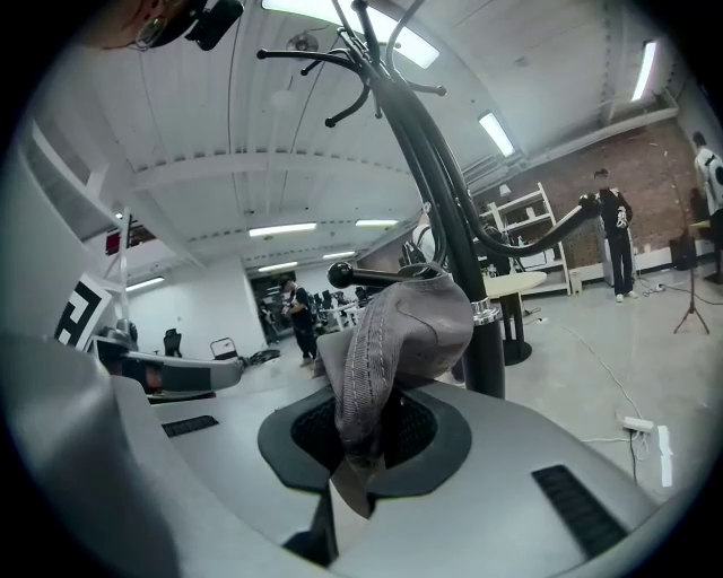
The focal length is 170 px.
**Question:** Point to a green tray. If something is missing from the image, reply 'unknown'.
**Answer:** unknown

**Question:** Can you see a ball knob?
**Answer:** yep

